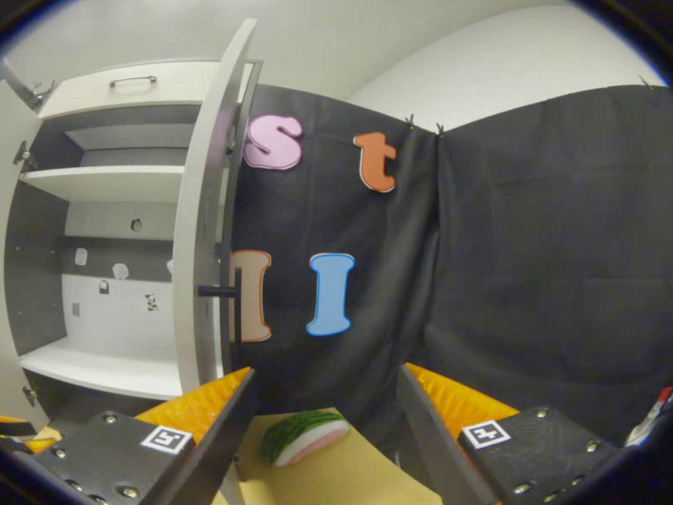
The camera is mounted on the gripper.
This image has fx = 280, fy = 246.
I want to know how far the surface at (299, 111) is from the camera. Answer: The surface at (299, 111) sits about 85.6 centimetres away.
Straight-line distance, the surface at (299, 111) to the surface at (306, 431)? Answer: Around 113.5 centimetres, point to point.
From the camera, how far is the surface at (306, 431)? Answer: It's about 54.1 centimetres away.
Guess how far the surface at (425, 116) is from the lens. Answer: Somewhere near 138.2 centimetres.
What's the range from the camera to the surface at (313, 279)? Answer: The depth is 83.7 centimetres.
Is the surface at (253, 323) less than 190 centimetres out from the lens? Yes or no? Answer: Yes
